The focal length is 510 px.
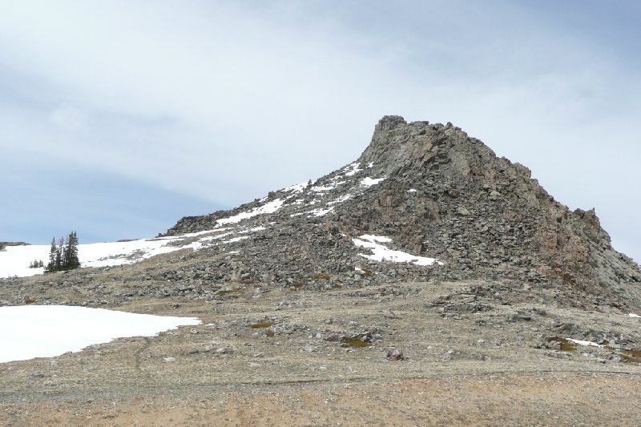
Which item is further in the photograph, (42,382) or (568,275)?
(568,275)

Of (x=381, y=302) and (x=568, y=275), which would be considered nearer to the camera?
(x=381, y=302)

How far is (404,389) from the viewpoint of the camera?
26812 millimetres

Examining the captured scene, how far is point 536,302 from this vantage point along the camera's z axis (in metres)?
62.0

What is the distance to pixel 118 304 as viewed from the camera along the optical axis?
61.0 meters

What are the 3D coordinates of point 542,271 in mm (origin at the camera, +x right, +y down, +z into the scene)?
(33385, 8782, 77000)

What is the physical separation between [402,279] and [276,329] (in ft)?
103

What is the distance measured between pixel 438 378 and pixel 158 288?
49151mm

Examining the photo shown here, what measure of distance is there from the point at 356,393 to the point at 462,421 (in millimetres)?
5205

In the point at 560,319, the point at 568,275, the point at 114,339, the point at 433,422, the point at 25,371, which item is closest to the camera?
the point at 433,422

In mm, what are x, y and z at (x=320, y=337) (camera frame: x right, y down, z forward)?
(31, 9732, 40188)

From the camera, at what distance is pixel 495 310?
54250 millimetres

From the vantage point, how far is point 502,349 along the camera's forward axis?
1544 inches

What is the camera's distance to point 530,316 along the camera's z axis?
169 ft

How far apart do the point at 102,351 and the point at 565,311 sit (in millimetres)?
48289

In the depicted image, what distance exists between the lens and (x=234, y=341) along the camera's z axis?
38.9 m

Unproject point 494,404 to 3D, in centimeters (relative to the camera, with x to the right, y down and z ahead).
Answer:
(886, 974, 2608)

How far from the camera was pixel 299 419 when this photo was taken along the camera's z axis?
2308 centimetres

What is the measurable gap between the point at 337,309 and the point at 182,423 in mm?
33094

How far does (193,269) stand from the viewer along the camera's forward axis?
77.4 meters

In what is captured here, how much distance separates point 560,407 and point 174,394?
1954 centimetres

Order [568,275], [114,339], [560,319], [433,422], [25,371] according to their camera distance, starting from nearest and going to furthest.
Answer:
[433,422], [25,371], [114,339], [560,319], [568,275]

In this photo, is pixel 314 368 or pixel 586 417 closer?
pixel 586 417
